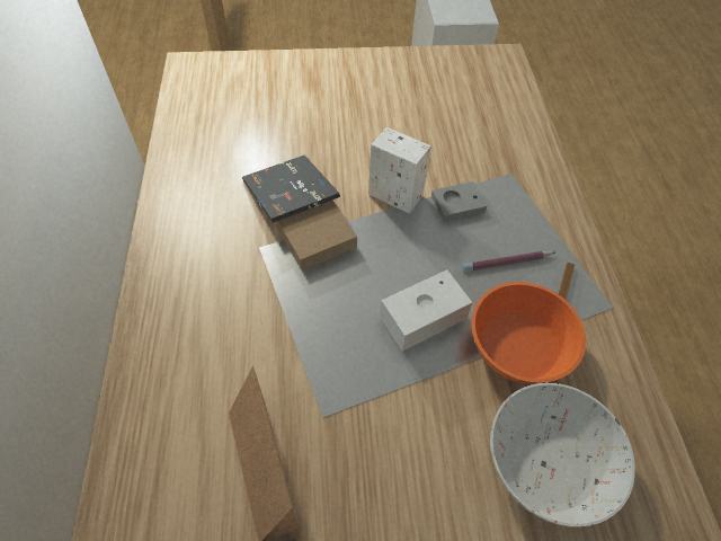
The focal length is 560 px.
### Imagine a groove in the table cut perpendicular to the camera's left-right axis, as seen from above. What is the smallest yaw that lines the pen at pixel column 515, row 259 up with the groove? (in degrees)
76

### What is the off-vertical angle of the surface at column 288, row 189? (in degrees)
76

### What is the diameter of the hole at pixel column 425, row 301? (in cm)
2

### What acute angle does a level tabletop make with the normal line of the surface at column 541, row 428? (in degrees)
90

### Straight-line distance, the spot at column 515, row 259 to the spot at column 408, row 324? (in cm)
20

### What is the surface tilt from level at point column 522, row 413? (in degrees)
49

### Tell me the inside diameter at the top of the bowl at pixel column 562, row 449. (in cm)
14

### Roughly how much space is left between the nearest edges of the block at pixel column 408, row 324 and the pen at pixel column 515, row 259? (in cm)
4

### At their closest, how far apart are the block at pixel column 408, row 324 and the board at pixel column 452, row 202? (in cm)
11

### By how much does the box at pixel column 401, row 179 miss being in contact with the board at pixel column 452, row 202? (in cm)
1

